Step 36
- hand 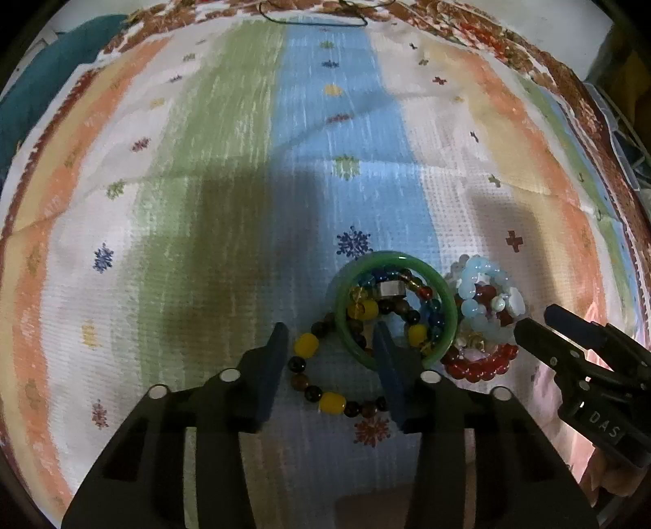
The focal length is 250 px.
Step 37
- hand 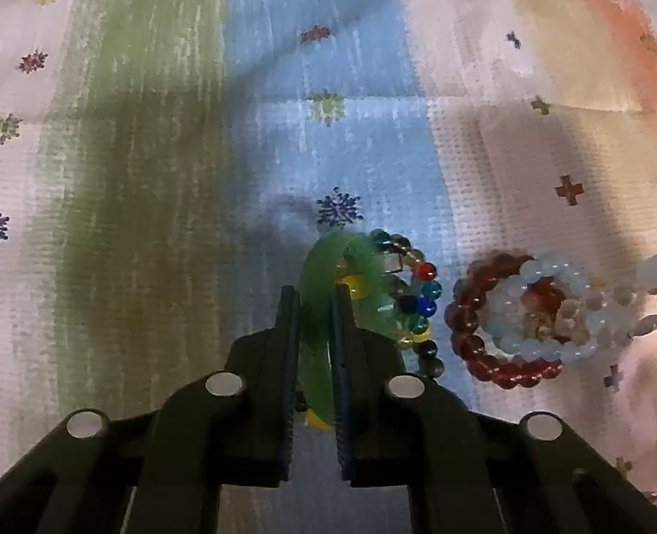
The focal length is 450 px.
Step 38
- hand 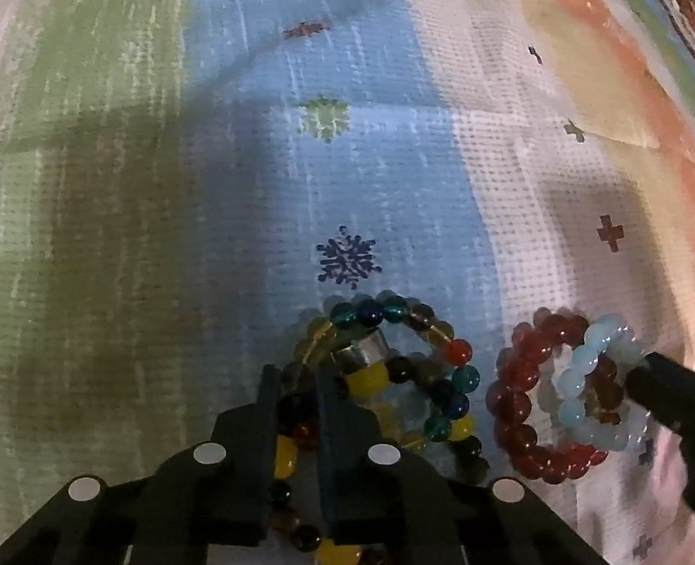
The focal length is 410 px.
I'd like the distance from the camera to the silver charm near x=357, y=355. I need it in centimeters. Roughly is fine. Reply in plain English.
The depth of the silver charm near x=357, y=355 is 13 cm.
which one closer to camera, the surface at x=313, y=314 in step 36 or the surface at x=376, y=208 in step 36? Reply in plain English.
Of the surface at x=313, y=314 in step 36 and the surface at x=376, y=208 in step 36, the camera is closer to the surface at x=313, y=314 in step 36.
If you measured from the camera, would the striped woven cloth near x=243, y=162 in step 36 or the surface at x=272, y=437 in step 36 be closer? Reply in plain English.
Comparing how far the striped woven cloth near x=243, y=162 in step 36 and the surface at x=272, y=437 in step 36 are from the camera, the nearer is the surface at x=272, y=437 in step 36.
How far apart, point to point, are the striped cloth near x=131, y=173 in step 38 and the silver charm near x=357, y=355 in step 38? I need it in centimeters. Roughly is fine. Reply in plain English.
The segment joining the striped cloth near x=131, y=173 in step 38 and the silver charm near x=357, y=355 in step 38 has a length of 10 cm.
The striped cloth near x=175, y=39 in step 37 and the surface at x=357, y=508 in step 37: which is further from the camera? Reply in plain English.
Measured from the camera, the farther of the striped cloth near x=175, y=39 in step 37 and the surface at x=357, y=508 in step 37 is the striped cloth near x=175, y=39 in step 37.
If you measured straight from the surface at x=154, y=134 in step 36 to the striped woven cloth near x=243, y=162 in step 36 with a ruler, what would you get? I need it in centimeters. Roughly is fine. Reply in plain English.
distance from the surface at x=154, y=134 in step 36 to the striped woven cloth near x=243, y=162 in step 36 is roughly 11 cm
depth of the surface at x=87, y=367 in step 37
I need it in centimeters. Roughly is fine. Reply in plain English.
The camera is separated from the surface at x=87, y=367 in step 37 by 18 cm.
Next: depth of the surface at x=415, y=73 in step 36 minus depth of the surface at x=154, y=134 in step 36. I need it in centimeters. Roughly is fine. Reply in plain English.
Measured from the camera, the surface at x=415, y=73 in step 36 sits behind the surface at x=154, y=134 in step 36 by 7 cm.
